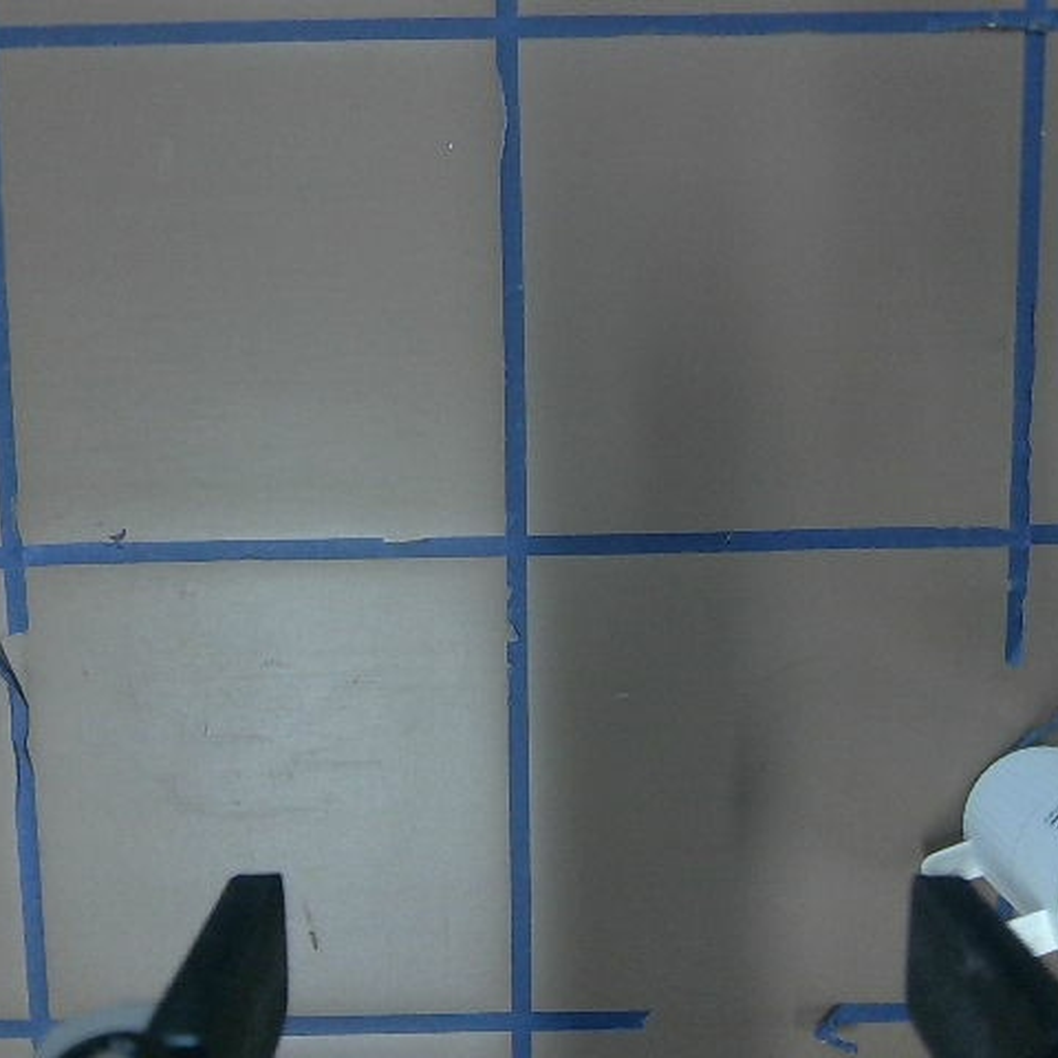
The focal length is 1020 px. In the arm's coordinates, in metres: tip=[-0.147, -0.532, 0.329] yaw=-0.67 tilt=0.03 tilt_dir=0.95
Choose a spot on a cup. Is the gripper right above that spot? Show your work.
Cup: at (1041, 825)
Where the gripper would land: (537, 596)
Gap right in the image: about 0.216 m
Gap up in the image: about -0.092 m
Image right, in the arm's axes = (cos(yaw), sin(yaw)) = (cos(-0.67), sin(-0.67)) = (0.784, -0.621)
Image up, in the arm's axes = (-sin(yaw), cos(yaw)) = (0.621, 0.784)
Move = gap right * image right + gap up * image up = 0.216 * (0.784, -0.621) + (-0.092) * (0.621, 0.784) = (0.112, -0.206) m
Goal = tip + move = (-0.147, -0.532) + (0.112, -0.206) = (-0.035, -0.738) m
Distance to move = sqrt(0.112^2 + (-0.206)^2) = 0.234 m
Lined up (within 0.02 m)? 0.234 >= 0.02, so no
